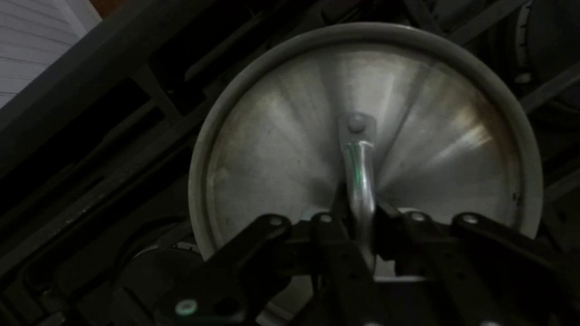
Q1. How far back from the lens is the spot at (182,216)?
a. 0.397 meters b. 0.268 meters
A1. b

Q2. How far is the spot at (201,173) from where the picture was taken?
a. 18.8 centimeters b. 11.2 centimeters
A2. a

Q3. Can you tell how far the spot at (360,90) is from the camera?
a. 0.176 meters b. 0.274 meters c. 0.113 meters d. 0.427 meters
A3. a

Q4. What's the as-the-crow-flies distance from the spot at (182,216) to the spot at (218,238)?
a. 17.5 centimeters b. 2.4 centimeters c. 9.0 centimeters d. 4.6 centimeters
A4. c

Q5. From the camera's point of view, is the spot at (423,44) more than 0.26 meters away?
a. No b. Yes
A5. a

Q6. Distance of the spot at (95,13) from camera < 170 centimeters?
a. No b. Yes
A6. b

